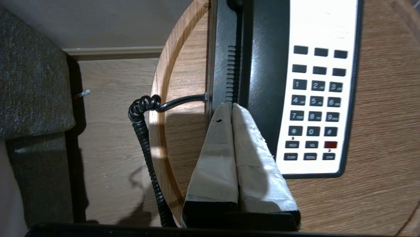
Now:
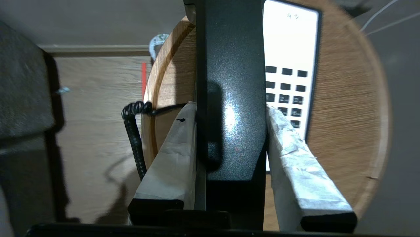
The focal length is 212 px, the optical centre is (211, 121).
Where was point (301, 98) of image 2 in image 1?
[340, 84]
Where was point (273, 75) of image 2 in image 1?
[304, 57]
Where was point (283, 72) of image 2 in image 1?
[316, 53]
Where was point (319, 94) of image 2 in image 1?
[360, 85]
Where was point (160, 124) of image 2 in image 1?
[171, 121]
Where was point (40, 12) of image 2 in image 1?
[61, 13]
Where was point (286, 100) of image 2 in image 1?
[321, 88]
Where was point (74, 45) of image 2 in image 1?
[95, 47]
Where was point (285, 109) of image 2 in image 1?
[321, 98]
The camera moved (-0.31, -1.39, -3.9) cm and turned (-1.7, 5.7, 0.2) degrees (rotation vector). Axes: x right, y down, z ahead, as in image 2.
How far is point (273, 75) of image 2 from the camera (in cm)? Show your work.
Same point in image 1: (304, 57)
Lens distortion: small
Corrected for the turn = (304, 57) rotated by (1.7, -5.7, -0.2) degrees = (280, 52)
Parallax in y = 52 − 75 = -23 px
Pixels from centre = 52 − 121 = -69 px
Depth = (focal length × move down − pixels from centre × move ahead) / parallax = (212 × (-1.39) − (-69) × (-3.9)) / (-23) = (-294.68 − 269.1) / (-23) = -563.78 / (-23) = 24.5 cm
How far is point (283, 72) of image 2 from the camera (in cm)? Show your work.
Same point in image 1: (316, 53)
Lens distortion: small
Corrected for the turn = (316, 53) rotated by (1.7, -5.7, -0.2) degrees = (292, 49)
Parallax in y = 49 − 72 = -23 px
Pixels from centre = 49 − 121 = -72 px
Depth = (focal length × move down − pixels from centre × move ahead) / parallax = (212 × (-1.39) − (-72) × (-3.9)) / (-23) = (-294.68 − 280.8) / (-23) = -575.48 / (-23) = 25.0 cm
